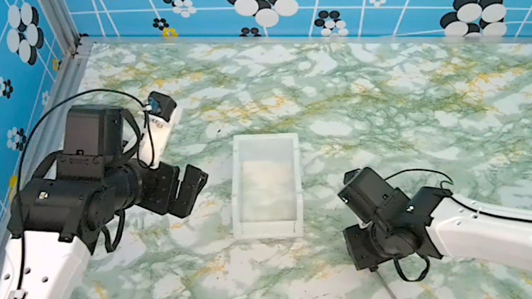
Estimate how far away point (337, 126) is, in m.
1.076
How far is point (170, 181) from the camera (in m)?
0.659
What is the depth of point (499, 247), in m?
0.557
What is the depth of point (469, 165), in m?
1.018
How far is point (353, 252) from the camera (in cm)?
79.7
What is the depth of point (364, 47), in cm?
121.8
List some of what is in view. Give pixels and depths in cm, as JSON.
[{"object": "white translucent plastic bin", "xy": [268, 188], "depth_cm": 98.2}]
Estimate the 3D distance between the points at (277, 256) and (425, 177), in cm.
31.9
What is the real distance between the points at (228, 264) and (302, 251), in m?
0.130
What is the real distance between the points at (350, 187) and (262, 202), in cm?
28.3
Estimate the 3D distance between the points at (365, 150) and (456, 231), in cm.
44.8
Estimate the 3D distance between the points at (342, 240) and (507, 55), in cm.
59.8
